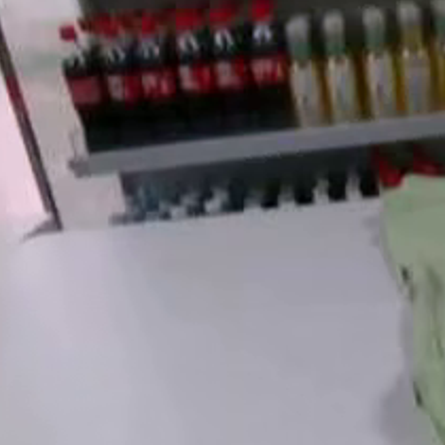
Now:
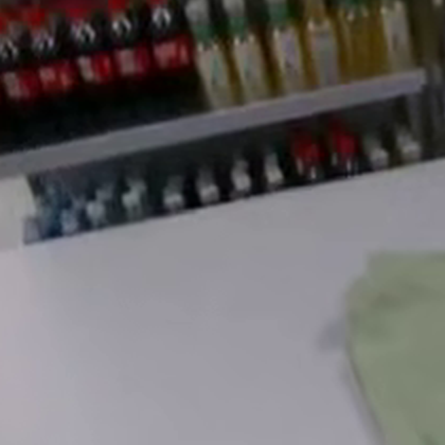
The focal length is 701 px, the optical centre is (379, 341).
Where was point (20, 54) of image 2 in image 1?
[126, 59]
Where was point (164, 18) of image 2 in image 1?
[264, 35]
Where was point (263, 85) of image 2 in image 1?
[353, 108]
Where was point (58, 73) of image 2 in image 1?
[159, 79]
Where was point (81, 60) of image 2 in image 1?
[182, 69]
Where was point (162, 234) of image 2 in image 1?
[222, 229]
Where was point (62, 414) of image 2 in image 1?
[84, 386]
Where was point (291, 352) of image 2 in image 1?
[324, 352]
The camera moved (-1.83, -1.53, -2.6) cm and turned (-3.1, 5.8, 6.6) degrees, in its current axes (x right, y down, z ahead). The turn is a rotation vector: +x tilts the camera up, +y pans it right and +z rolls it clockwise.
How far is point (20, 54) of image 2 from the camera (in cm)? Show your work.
In image 1: (126, 59)
Lens distortion: too large to triangulate
Depth ≈ 125.7 cm
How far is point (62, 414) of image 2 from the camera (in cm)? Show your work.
In image 1: (84, 386)
Lens distortion: small
Without the rotation = (84, 386) rotated by (3.1, -5.8, -6.6) degrees = (3, 389)
Disparity in x = 3 − 62 = -59 px
Pixels from centre = 3 − 379 = -376 px
Depth = (focal length × move right − pixels from centre × move ahead) ÷ disparity = (701 × (-1.83) − (-376) × (-2.6)) ÷ (-59) = (-1282.83 − 977.6) ÷ (-59) = -2260.43 ÷ (-59) = 38.3 cm
